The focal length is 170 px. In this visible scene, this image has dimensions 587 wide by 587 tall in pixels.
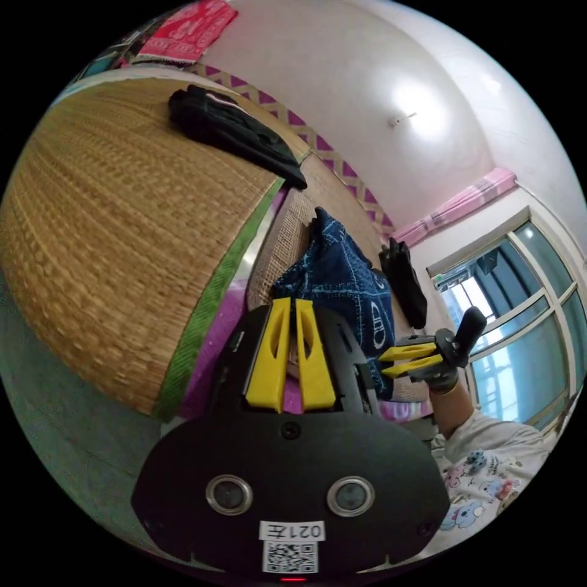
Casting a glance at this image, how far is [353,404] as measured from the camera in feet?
0.195

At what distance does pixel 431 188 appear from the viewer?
4.750 ft

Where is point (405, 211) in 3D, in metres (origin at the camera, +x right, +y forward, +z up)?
(1.400, 1.788, 1.131)

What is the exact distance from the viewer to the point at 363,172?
1.561 meters

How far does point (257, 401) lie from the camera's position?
0.061m

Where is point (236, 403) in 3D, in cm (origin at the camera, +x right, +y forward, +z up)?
(-2.4, 5.9, -4.2)

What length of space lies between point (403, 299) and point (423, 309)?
0.490 ft

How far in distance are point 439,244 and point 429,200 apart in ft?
1.991

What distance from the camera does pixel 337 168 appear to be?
1.586m

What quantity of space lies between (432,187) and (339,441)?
257.0cm

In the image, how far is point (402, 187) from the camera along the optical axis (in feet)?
5.159

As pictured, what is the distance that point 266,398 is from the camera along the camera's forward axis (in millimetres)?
62

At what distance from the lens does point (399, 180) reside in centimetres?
152.1

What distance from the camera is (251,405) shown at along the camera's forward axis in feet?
0.199

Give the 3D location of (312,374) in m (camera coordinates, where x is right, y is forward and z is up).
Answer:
(0.007, 0.073, -0.034)

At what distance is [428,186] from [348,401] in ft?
8.273
